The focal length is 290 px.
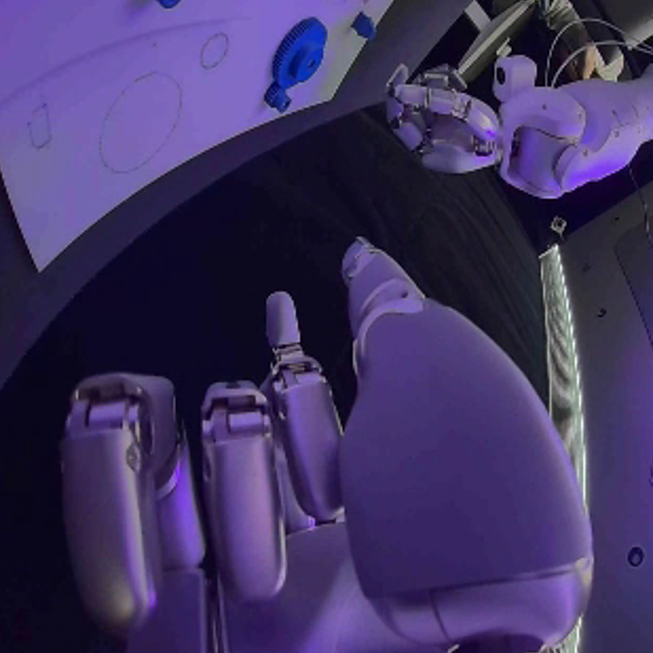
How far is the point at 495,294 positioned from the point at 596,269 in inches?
51.99

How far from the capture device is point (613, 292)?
1342 mm

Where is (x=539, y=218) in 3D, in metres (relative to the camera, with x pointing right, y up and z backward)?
(2.052, 0.898, -2.224)

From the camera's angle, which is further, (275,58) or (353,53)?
(353,53)

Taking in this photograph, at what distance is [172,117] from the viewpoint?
0.570 ft

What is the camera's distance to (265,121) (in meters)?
0.29

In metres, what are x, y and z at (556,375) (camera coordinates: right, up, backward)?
(1.464, -0.228, -1.425)

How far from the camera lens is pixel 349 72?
14.85 inches

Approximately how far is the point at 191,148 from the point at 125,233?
8.9 cm

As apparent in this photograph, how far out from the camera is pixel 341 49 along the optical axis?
28.7 cm

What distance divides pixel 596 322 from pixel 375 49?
2018mm

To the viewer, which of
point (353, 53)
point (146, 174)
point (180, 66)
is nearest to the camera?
point (180, 66)

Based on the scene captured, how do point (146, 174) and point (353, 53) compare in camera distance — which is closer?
point (146, 174)

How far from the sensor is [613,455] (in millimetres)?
850

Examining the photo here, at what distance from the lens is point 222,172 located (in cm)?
31.9

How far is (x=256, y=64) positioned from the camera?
8.05 inches

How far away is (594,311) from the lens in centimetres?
142.4

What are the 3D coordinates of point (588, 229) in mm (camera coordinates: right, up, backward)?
(2476, 821, -1948)

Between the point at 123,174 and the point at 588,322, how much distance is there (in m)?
2.31

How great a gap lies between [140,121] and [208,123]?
0.242 ft

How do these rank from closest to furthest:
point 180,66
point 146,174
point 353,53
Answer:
1. point 180,66
2. point 146,174
3. point 353,53

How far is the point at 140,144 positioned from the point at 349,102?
42.1 cm
